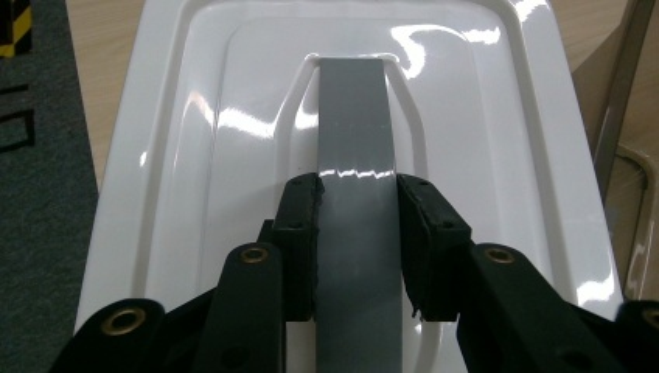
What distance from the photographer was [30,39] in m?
1.086

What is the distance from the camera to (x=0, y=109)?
0.998m

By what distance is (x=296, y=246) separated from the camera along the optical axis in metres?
0.077

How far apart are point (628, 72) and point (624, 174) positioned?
0.124 meters

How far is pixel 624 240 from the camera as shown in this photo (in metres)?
0.286

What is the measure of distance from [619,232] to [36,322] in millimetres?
1150

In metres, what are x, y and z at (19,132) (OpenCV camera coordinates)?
(-0.906, -0.158, 0.978)

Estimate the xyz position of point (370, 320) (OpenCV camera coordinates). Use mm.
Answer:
(11, 37, 92)

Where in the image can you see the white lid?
[193,156]

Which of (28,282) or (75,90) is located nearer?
(28,282)

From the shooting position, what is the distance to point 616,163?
1.024 ft

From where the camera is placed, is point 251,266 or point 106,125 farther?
point 106,125

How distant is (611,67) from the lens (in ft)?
1.155

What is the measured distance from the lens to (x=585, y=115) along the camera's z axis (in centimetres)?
32.8

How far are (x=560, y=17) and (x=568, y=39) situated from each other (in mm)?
30

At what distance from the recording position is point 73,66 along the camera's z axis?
1067mm

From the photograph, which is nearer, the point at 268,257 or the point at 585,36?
the point at 268,257

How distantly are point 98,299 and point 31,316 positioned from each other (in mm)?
1034
